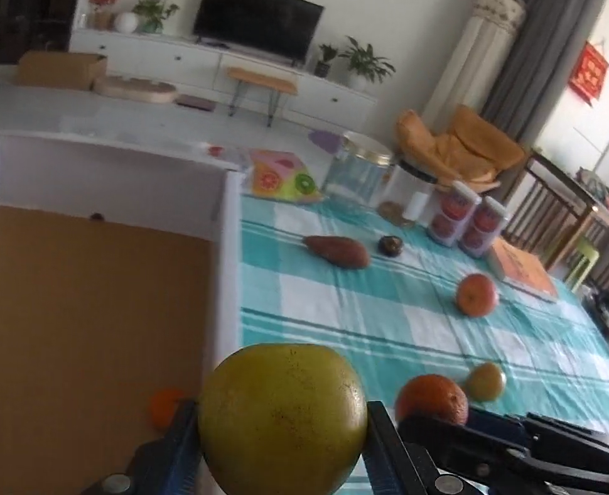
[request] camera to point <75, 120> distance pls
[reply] 1841 millimetres or so.
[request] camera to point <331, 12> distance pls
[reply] 2555 millimetres or so.
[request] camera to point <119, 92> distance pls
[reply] 2247 millimetres or so.
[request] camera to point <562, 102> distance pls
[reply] 2169 millimetres or so.
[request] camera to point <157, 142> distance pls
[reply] 1895 millimetres or so.
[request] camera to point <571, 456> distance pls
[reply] 137 millimetres or so.
